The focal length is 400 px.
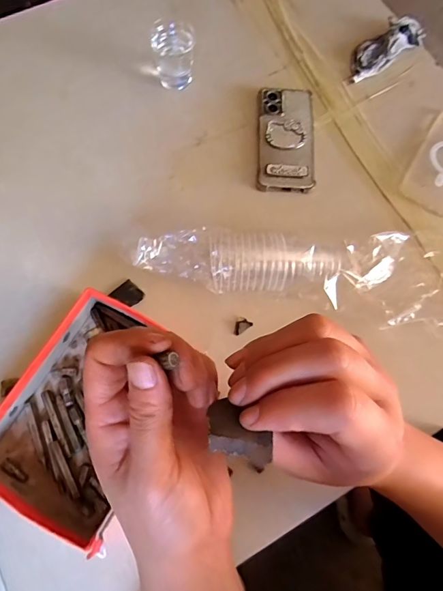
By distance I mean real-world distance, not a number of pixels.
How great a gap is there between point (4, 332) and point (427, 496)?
1.436 feet

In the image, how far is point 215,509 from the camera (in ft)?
0.727

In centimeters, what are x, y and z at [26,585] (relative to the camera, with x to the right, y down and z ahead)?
(-18.7, 27.8, 38.8)

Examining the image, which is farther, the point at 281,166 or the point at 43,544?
the point at 281,166

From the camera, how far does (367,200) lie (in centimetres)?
52.1

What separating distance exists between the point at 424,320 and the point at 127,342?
38.1 centimetres

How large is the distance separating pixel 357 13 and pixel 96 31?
396 mm

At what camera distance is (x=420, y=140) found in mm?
560

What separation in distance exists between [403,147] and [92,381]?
20.90 inches

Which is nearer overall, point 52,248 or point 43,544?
point 43,544

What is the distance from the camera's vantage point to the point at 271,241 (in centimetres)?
43.9

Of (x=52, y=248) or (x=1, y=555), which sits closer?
(x=1, y=555)

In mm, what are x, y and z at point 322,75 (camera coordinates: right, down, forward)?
(148, -321, 589)

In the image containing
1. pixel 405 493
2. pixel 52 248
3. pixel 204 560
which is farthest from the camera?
pixel 52 248

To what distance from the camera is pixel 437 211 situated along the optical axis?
52.0 cm

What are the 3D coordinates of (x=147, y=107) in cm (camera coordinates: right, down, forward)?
(-10.4, -26.4, 56.8)

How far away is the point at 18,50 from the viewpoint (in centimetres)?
57.3

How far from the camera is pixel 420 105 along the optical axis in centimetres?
58.9

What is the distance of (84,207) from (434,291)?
42.5cm

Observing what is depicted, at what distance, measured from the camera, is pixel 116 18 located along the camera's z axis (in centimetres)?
60.2

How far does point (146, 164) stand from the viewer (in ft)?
1.756

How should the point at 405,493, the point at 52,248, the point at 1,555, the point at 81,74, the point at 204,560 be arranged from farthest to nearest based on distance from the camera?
the point at 81,74 > the point at 52,248 > the point at 1,555 > the point at 405,493 > the point at 204,560

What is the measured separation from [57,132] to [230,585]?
0.541 m
